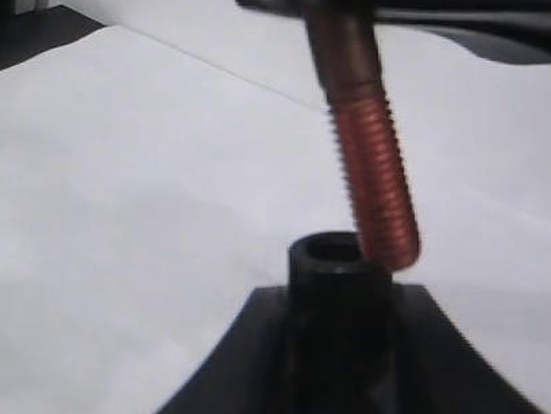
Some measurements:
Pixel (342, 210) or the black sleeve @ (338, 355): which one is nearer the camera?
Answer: The black sleeve @ (338, 355) is closest.
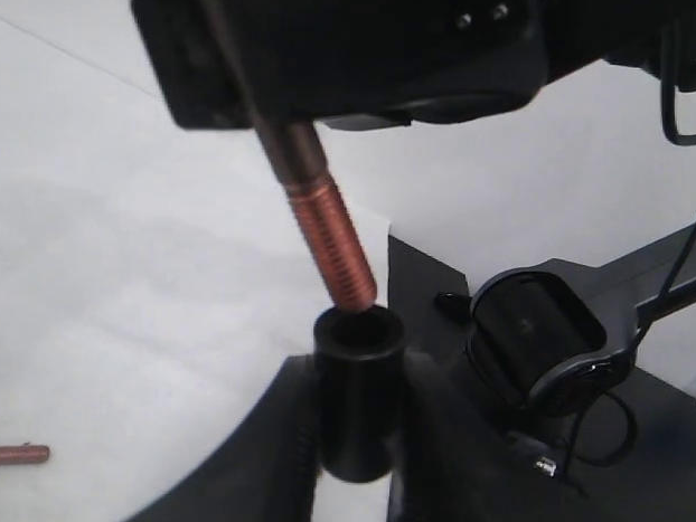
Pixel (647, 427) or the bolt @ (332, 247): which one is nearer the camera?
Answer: The bolt @ (332, 247) is closest.
